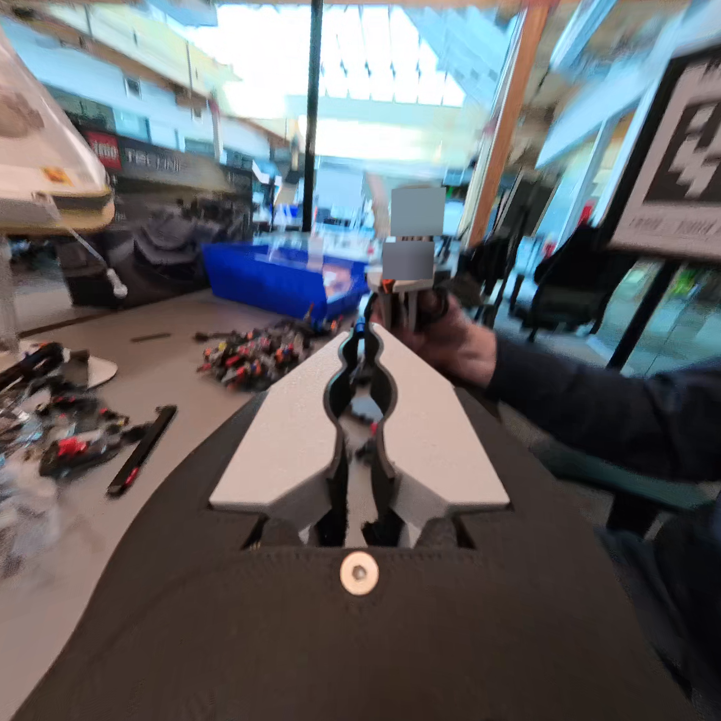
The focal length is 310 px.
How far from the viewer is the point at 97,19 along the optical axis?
4.49m

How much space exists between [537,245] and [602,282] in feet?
12.32

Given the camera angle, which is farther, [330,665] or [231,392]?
[231,392]

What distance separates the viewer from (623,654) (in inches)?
1.72

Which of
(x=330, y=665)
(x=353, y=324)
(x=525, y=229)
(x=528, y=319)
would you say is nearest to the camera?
(x=330, y=665)

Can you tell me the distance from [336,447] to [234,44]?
679.2cm

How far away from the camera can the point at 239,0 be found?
11.636 feet

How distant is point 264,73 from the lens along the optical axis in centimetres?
476.9

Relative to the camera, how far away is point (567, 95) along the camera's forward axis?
15.979 feet

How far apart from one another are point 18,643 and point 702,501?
67.2cm

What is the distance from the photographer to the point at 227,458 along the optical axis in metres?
0.07

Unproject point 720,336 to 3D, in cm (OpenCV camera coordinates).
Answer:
(374.2, -24.8, 316.9)

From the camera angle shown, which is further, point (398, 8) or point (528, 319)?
point (398, 8)

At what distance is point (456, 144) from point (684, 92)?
5.56 m

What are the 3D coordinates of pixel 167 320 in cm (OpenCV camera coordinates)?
(-31.8, -6.5, 50.3)

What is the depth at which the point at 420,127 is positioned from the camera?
4.98 m

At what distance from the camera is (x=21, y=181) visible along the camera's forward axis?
0.26m
